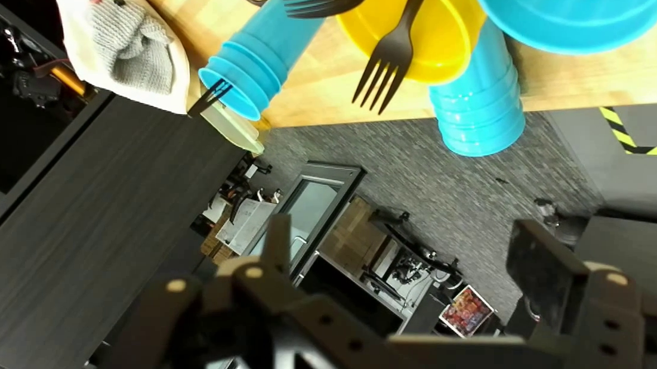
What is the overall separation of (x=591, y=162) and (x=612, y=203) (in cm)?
32.0

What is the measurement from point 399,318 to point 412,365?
14.884 feet

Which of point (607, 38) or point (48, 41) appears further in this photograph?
point (48, 41)

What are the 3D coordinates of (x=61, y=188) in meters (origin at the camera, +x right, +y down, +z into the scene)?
(-0.687, 0.009, 1.120)

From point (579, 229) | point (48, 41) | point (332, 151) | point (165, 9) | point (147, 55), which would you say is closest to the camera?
point (165, 9)

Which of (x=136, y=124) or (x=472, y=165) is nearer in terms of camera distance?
(x=136, y=124)

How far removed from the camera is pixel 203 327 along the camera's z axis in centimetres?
10.9

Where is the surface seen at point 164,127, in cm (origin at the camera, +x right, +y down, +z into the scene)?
(-46.8, -16.2, 124.7)

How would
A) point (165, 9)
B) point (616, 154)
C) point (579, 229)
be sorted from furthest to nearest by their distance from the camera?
1. point (579, 229)
2. point (616, 154)
3. point (165, 9)

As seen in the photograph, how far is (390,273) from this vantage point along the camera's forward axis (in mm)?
4416

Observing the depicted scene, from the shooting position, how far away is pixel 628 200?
2.165 m

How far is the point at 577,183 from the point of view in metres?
2.303

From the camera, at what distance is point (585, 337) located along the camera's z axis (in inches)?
3.45

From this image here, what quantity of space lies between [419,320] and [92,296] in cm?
376.5

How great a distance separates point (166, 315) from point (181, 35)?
0.823 m

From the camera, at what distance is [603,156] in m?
2.033

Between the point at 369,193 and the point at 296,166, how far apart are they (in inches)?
42.59

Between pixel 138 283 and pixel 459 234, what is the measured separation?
322.4cm

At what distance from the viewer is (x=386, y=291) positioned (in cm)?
436.9

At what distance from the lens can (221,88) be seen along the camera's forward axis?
43.0 centimetres

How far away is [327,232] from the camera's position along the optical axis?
3740mm

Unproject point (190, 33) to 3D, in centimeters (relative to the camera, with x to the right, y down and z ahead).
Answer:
(-24.8, -27.1, 78.5)

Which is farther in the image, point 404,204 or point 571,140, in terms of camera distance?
point 404,204
